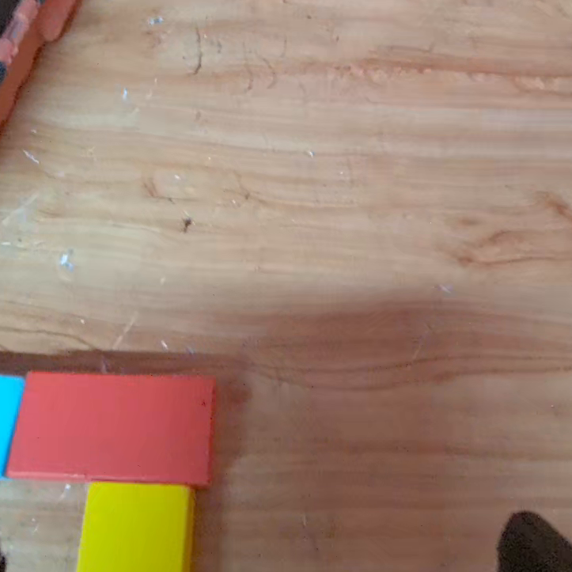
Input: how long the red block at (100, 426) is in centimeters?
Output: 6.1 cm
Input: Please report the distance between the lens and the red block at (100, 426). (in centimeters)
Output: 16.6 cm
